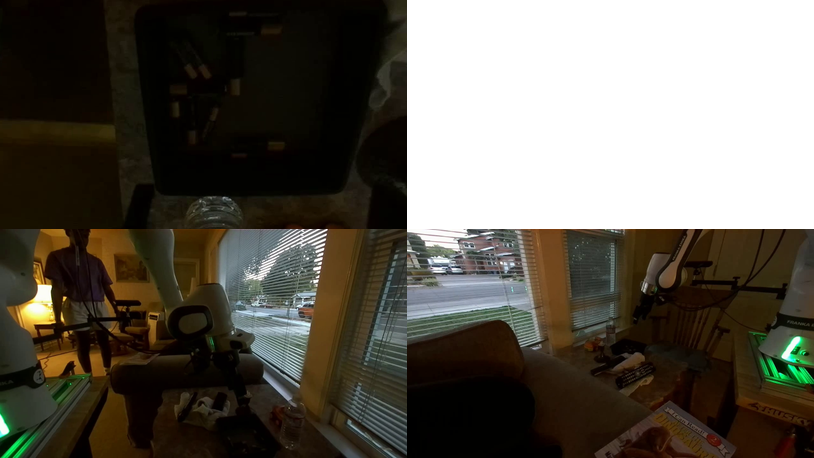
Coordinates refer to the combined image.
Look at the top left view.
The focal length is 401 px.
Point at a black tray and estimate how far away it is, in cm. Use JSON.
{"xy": [254, 180], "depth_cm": 36.6}
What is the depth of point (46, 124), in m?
1.02
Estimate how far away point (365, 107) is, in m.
0.31
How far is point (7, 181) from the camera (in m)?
0.85
